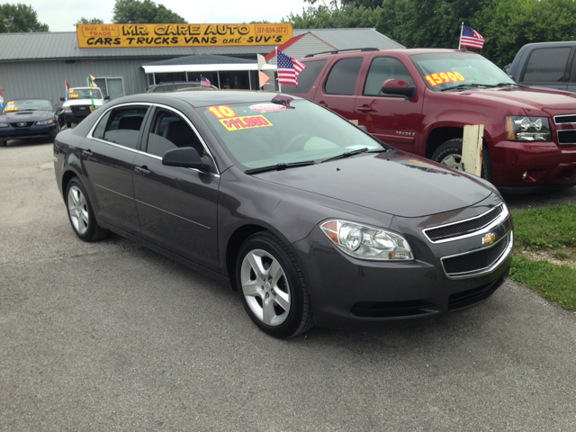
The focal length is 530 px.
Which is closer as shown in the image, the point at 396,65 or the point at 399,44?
the point at 396,65

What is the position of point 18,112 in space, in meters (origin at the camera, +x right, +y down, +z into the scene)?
(-8.50, -3.28, 16.67)

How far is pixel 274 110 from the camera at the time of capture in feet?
14.6

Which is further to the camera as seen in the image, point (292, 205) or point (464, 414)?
point (292, 205)

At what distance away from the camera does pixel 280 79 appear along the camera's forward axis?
834 centimetres

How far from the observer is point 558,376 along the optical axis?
2.91m

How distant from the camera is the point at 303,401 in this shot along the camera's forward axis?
2.77 metres

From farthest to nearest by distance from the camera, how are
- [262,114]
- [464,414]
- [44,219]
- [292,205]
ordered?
[44,219] > [262,114] > [292,205] > [464,414]

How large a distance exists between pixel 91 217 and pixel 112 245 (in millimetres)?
372

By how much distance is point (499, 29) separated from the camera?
107ft

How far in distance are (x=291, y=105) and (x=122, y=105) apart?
1.59 m

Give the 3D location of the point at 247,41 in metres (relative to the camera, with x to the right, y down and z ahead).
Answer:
(-2.55, -11.10, 33.72)

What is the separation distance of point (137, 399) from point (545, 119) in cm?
513

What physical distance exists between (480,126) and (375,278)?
2984 millimetres

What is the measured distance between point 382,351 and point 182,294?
1.72 m

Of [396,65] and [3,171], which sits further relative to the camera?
[3,171]

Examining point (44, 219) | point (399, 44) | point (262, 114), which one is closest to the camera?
point (262, 114)

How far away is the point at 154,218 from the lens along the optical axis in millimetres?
4301

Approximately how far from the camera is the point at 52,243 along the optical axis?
18.5 feet

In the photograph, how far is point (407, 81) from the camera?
271 inches

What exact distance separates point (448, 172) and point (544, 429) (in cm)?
188

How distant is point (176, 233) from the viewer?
4.09 meters

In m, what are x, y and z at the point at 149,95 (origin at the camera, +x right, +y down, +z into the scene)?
(-1.22, -1.06, 4.68)
